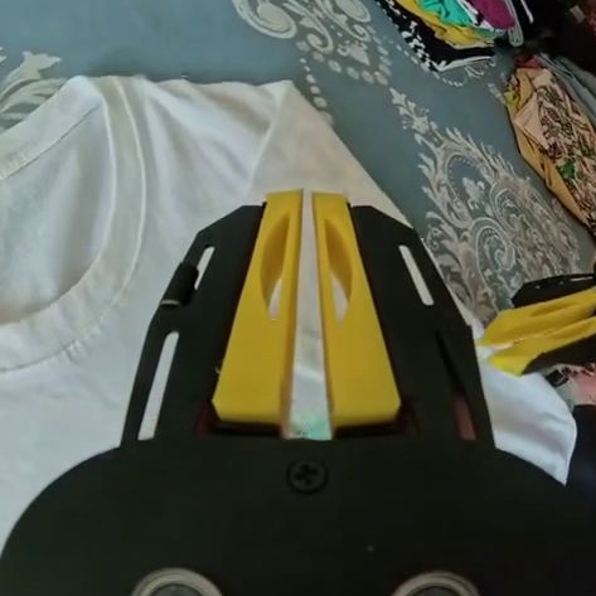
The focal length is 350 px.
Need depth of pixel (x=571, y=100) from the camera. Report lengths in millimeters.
Roughly 675 millimeters from the viewpoint.
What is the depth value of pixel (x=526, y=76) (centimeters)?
64.2 centimeters.
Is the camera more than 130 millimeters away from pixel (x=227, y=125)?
yes
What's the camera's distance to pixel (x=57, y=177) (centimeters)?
Close to 20.4 centimeters.
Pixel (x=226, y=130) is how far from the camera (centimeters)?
Pixel (x=226, y=130) sits about 27.4 centimeters away.
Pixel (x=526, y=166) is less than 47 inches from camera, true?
yes
